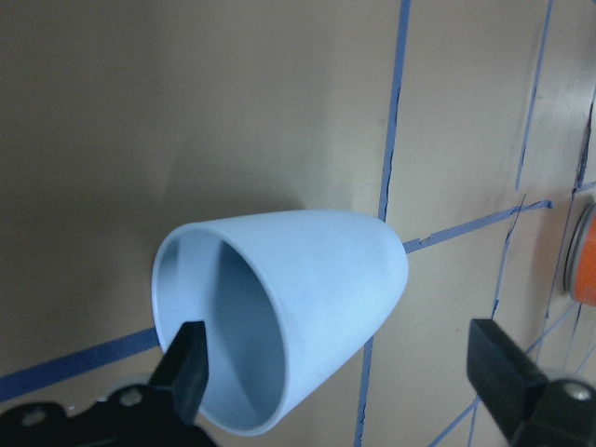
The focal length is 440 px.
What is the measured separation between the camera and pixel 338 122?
0.245 meters

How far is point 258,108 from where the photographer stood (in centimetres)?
20.4

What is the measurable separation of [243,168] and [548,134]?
0.427 m

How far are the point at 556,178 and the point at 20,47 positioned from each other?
584mm

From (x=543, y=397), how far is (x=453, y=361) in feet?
1.232

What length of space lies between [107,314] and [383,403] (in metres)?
0.260

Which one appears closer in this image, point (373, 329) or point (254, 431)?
point (254, 431)

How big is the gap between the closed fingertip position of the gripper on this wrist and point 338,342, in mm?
6

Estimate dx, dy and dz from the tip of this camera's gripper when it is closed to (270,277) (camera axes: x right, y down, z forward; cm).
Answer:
(-2.3, -2.1, -2.1)

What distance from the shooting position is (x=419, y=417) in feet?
1.374

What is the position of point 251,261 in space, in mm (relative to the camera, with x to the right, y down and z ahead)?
(-17, 12, 138)

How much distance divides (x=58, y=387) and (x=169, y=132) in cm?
10.8

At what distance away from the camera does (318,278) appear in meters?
0.154

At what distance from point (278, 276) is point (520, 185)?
16.12 inches

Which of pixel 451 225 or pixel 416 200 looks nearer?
pixel 416 200

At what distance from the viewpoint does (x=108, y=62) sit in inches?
6.07

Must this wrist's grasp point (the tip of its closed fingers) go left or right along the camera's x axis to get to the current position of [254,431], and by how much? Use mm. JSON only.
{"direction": "left", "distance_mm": 29}

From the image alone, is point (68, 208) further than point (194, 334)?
Yes

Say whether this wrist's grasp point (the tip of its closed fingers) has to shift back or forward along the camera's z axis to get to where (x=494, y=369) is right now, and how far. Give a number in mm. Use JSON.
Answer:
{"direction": "back", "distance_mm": 37}

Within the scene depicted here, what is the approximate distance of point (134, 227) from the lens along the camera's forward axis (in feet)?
0.573

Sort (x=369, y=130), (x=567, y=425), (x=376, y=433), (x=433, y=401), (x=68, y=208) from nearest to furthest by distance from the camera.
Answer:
(x=567, y=425) < (x=68, y=208) < (x=369, y=130) < (x=376, y=433) < (x=433, y=401)

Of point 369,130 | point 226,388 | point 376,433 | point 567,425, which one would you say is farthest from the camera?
point 376,433

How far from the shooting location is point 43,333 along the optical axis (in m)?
0.159

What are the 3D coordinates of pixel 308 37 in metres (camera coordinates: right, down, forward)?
(0.002, -0.091, 0.216)

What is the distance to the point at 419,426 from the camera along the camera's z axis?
16.67 inches

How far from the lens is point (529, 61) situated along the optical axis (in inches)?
16.23

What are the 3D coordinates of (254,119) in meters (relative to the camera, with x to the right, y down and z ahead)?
(-0.024, -0.048, 0.204)
